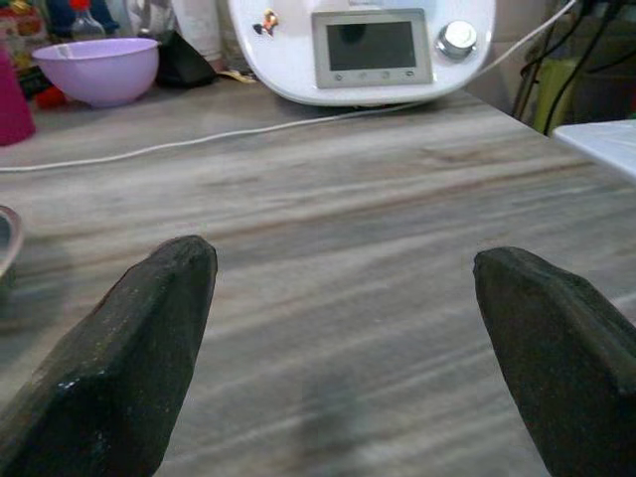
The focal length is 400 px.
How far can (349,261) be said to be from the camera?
22.7 centimetres

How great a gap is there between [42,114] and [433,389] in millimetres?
536

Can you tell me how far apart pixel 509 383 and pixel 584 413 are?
24 mm

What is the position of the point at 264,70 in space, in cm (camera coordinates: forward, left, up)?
(41.6, 5.5, 16.5)

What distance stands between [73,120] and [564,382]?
1.742 ft

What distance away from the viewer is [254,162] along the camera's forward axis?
0.344 meters

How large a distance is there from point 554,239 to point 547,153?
0.135m

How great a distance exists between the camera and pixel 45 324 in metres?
0.194

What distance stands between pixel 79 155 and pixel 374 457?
0.365 meters

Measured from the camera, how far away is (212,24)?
1.934 ft

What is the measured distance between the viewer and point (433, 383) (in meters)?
0.160

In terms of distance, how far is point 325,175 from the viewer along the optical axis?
319mm

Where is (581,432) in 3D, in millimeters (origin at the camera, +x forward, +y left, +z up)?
(64, -42, -32)

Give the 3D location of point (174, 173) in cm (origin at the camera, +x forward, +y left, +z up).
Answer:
(33.2, 11.8, 4.7)

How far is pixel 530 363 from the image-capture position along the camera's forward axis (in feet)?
0.256

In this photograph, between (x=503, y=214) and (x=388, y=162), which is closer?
(x=503, y=214)

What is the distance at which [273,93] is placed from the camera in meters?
0.522

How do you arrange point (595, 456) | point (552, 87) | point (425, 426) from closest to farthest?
1. point (595, 456)
2. point (425, 426)
3. point (552, 87)

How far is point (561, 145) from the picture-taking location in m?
0.354

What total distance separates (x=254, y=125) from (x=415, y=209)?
221mm

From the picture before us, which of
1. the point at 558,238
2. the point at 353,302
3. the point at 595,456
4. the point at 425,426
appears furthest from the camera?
the point at 558,238

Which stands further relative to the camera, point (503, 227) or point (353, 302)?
point (503, 227)
